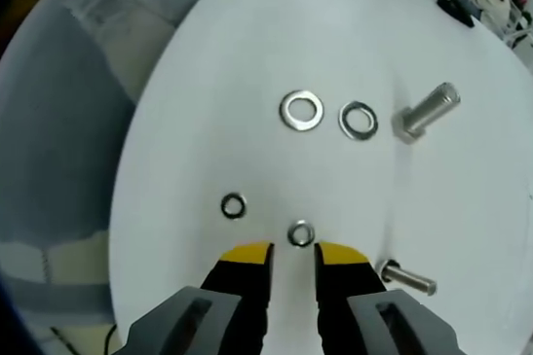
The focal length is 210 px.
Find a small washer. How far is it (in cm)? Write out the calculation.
Pixel: (301, 232)
Opposite edges: (287, 233), (314, 233)
Size in the image = 314 − 287 = 27 px
True size ≈ 1.9 cm
Depth = focal length × true size ÷ size in the image = 210 × 1.9 ÷ 27 = 14.8 cm
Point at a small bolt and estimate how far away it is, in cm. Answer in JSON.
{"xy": [406, 278], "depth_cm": 9.7}
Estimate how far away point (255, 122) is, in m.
0.16
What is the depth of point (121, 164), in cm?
14.4
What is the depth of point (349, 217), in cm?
14.4
